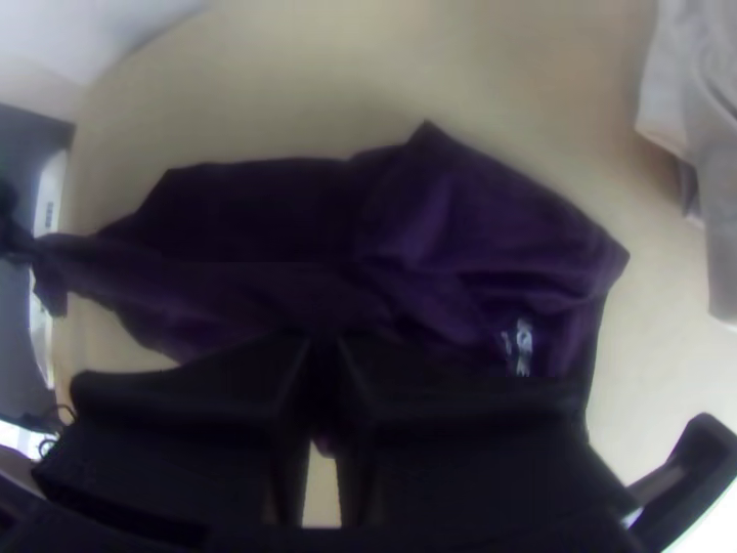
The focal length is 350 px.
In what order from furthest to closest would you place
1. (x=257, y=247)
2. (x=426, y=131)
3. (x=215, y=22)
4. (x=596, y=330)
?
(x=215, y=22) > (x=257, y=247) > (x=426, y=131) > (x=596, y=330)

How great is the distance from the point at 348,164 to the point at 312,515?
0.866ft

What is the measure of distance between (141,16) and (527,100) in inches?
27.29

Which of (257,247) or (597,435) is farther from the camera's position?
(257,247)

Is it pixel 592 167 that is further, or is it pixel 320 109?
pixel 320 109

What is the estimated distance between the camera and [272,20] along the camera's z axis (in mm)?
258

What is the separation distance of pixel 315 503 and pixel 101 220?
0.452 m

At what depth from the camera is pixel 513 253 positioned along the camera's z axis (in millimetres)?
153

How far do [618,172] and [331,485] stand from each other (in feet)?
0.895

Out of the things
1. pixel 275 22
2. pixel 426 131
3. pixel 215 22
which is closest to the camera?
pixel 426 131

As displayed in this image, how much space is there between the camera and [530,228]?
0.153 m

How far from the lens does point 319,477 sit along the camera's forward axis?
9.01 inches

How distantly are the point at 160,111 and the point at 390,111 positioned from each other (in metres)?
0.304

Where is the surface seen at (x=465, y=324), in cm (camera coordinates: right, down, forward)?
(4.6, 2.3, 16.3)

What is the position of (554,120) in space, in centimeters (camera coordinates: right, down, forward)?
(10.9, -8.4, 16.7)

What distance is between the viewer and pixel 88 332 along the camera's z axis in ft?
1.345

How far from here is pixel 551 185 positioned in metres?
0.166

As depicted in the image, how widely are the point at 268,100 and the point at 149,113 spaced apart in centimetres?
21.9

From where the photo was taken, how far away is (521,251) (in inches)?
5.99

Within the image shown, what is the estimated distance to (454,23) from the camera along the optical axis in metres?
0.188

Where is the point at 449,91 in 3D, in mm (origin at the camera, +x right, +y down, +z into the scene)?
(54, -112, 193)

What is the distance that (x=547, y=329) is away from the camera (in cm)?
15.1

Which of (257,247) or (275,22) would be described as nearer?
(257,247)
